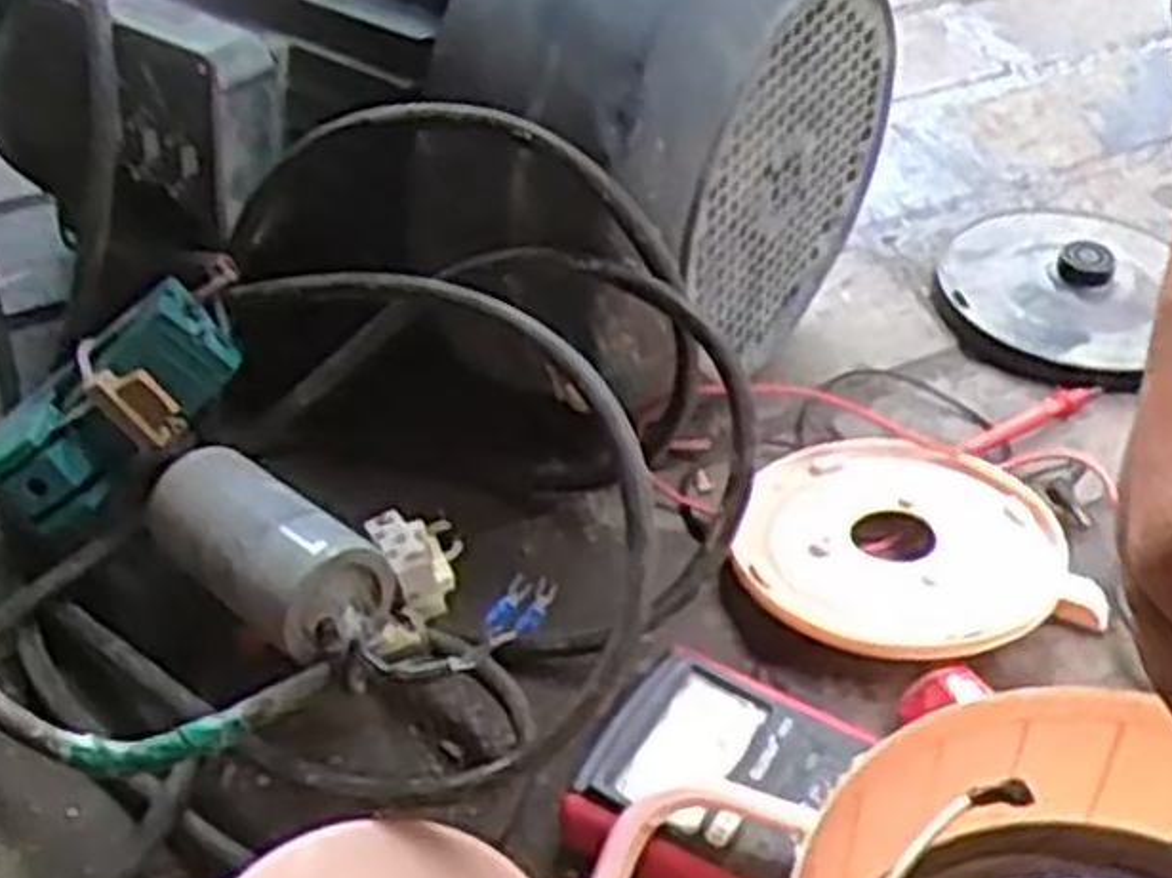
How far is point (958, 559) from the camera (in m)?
0.608
